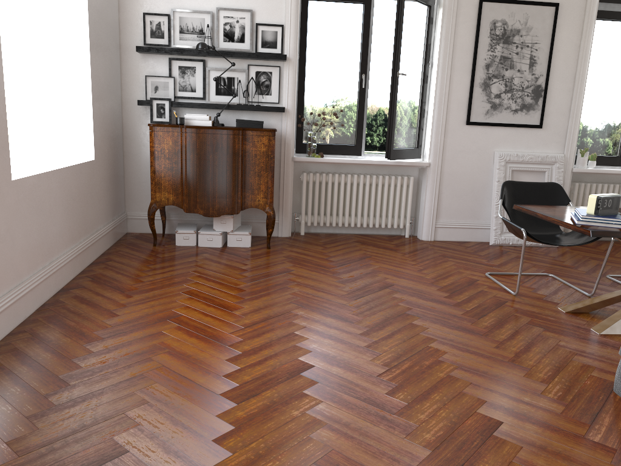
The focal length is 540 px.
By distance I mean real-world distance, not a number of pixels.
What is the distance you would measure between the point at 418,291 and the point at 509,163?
2.62 metres

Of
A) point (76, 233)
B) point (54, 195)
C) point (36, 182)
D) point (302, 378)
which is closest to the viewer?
point (302, 378)

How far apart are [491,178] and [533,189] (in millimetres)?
1470

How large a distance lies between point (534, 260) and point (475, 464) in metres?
3.86

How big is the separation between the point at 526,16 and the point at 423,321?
399 centimetres

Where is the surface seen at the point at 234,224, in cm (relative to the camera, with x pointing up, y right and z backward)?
(21, -78, -557)

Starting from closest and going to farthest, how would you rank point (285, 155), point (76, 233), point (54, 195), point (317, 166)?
1. point (54, 195)
2. point (76, 233)
3. point (285, 155)
4. point (317, 166)

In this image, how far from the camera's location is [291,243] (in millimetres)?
5812

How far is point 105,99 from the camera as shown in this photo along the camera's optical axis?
200 inches

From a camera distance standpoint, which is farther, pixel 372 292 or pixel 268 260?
pixel 268 260

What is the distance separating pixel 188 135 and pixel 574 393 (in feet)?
12.8

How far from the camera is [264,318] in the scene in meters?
3.61

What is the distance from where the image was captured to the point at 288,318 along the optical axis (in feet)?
11.9

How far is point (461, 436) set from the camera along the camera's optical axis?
234cm

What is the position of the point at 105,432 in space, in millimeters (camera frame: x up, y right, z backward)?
(-786, -857, -2246)

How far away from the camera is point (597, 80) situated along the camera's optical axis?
249 inches

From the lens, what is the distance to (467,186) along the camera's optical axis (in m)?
6.20

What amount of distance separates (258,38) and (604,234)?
3.93 meters

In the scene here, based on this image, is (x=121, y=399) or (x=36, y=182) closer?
(x=121, y=399)

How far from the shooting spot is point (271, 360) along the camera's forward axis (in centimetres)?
298

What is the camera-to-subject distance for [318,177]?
6139 millimetres

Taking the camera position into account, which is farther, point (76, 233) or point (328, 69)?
point (328, 69)

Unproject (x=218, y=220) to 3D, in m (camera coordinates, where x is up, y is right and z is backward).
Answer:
(0.25, -0.94, -5.48)
